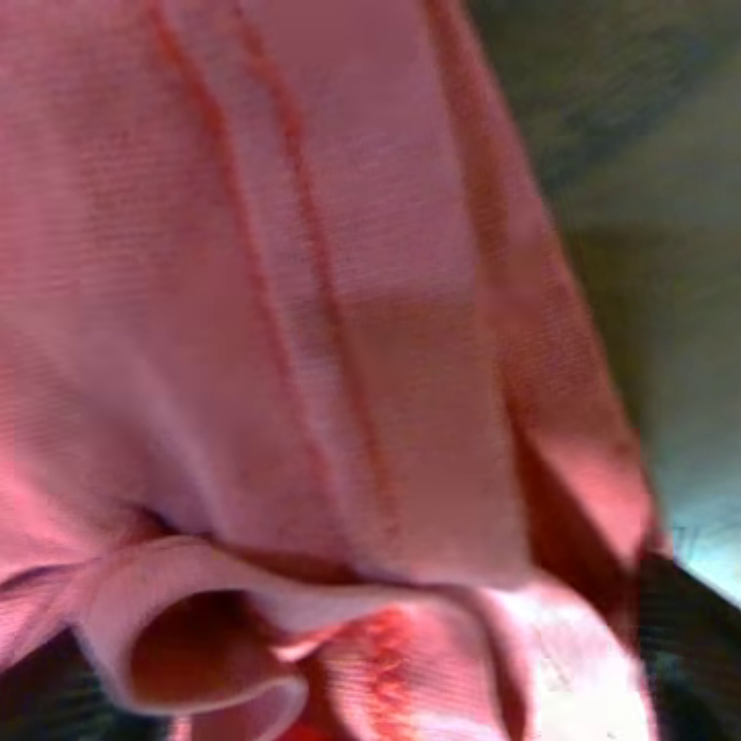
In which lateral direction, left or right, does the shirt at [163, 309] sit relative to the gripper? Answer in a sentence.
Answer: For the shirt at [163, 309], it's left.
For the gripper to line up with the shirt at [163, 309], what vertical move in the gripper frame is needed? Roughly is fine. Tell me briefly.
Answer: Roughly 46 millimetres up.
